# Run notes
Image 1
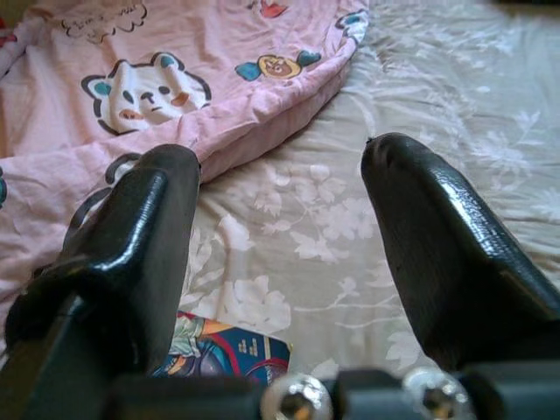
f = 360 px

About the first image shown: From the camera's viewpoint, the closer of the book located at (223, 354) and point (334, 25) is the book located at (223, 354).
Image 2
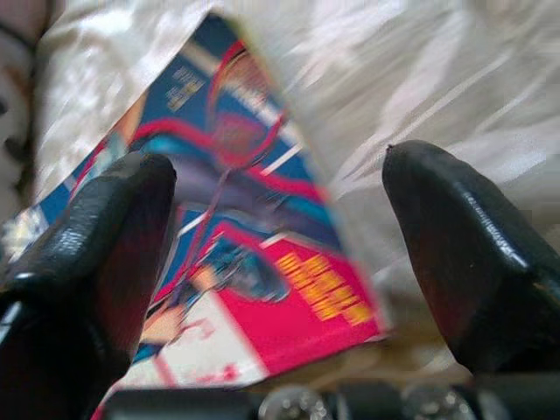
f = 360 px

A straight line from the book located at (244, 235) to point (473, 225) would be 10cm long.
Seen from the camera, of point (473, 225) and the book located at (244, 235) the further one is the book located at (244, 235).
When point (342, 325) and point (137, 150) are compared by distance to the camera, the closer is point (342, 325).
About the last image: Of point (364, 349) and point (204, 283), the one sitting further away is point (204, 283).
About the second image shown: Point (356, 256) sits 12cm from the camera.
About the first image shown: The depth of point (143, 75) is 60cm.
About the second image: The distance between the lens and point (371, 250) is 13cm.
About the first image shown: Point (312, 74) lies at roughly 54cm from the camera.
